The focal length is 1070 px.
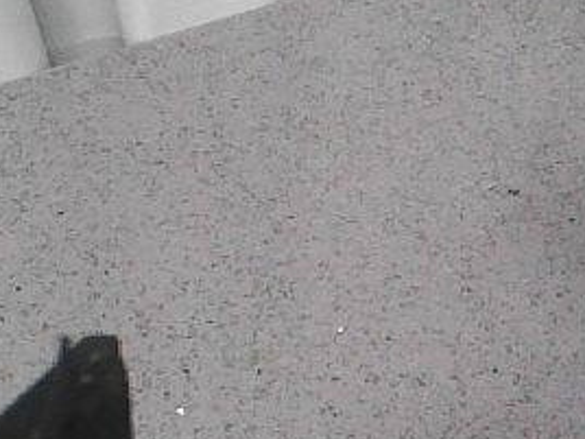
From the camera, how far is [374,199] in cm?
50.0

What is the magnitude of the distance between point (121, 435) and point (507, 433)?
34.5cm

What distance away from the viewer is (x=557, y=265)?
477 mm

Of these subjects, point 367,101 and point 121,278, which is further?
point 367,101

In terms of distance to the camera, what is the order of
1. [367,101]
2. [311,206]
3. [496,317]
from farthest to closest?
[367,101], [311,206], [496,317]

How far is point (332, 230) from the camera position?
48.9cm

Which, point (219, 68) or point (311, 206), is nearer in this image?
point (311, 206)

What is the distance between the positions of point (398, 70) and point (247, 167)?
0.325 feet

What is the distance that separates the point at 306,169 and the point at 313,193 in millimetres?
15

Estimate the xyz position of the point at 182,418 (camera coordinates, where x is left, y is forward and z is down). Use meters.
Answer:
(0.042, 0.436, 0.077)

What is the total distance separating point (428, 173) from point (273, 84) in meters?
0.095

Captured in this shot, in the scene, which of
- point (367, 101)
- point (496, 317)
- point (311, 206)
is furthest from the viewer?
point (367, 101)

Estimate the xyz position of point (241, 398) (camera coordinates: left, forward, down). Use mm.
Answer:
(20, 441, 70)

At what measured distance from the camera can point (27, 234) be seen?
0.488m

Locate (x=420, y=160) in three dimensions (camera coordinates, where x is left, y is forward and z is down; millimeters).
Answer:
(-61, 514, -28)

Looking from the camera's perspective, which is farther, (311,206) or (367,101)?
(367,101)

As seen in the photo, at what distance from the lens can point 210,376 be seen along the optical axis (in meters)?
0.446

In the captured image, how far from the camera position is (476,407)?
0.437m

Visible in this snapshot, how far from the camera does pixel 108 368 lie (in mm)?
104

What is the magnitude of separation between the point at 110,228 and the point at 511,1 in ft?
0.832

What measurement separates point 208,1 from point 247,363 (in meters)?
0.206

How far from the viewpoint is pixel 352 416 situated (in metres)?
0.435

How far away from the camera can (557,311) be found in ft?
1.521
